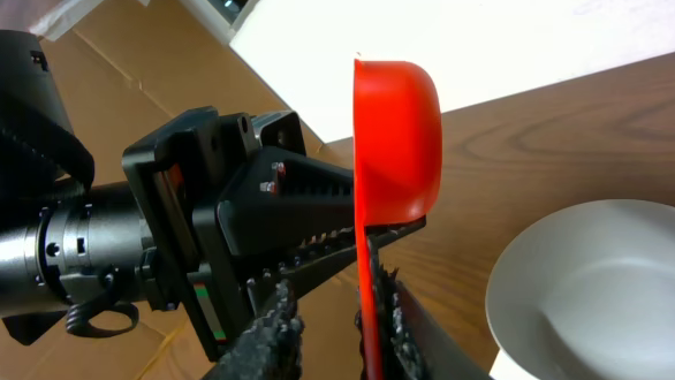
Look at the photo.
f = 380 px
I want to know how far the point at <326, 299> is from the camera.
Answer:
About 52.5 cm.
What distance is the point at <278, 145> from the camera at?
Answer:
About 21.8 cm.
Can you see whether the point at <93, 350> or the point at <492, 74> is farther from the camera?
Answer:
The point at <93, 350>.
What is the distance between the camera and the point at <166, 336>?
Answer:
About 82.5 cm.
